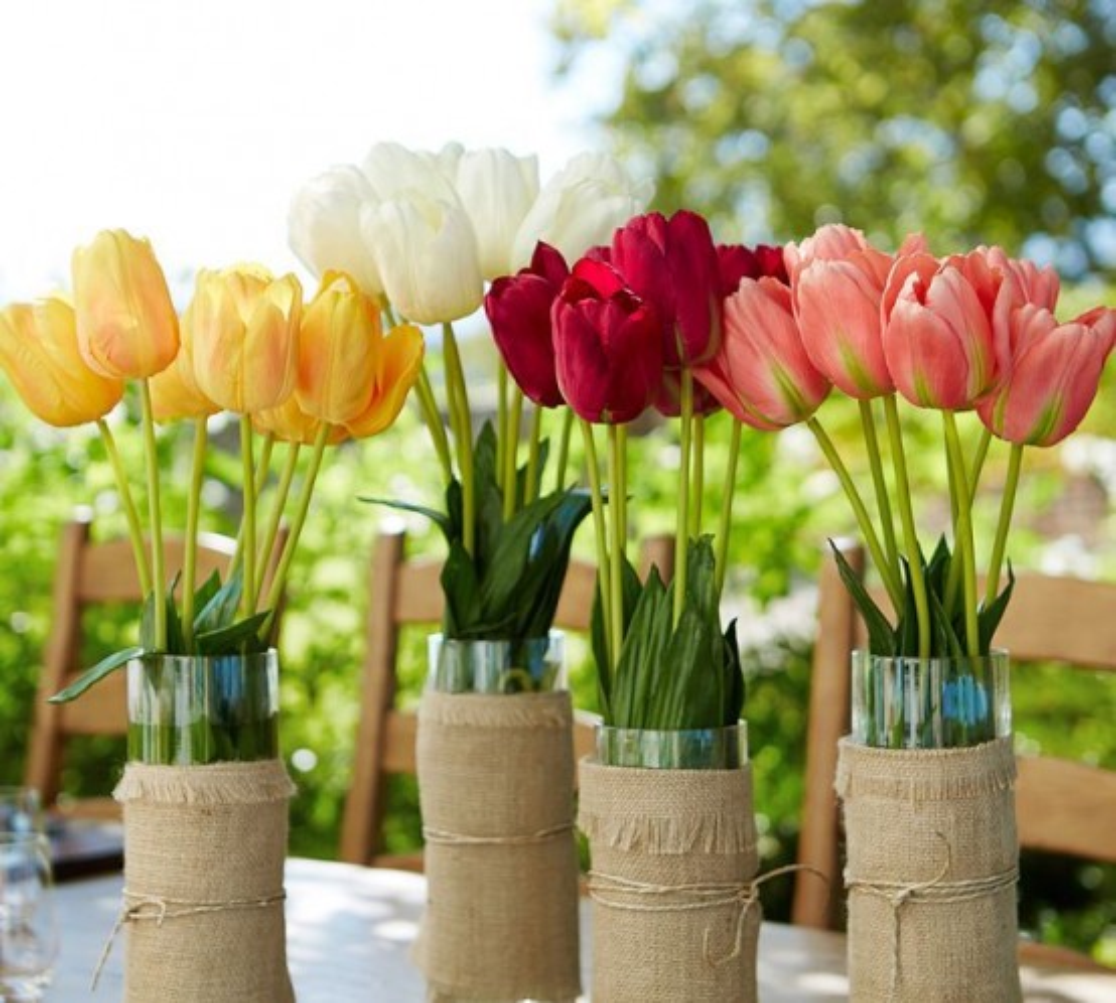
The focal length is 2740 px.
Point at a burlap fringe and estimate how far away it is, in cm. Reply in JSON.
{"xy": [665, 824], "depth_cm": 157.3}
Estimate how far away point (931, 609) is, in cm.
156.7
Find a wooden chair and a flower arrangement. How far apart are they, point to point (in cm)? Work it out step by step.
Wooden chair: at (379, 679), depth ≈ 276.6 cm
Flower arrangement: at (444, 284), depth ≈ 168.5 cm
Gap across the image ≈ 33.2 cm
Depth gap = 276.6 - 168.5 = 108.1 cm
Straight-line distance = sqrt(gap across the image^2 + depth gap^2) = sqrt(33.2^2 + 108.1^2) = 113.1 cm
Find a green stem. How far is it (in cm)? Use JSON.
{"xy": [154, 516], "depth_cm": 161.6}
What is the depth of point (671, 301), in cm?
156.3
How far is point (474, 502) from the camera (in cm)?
180.7
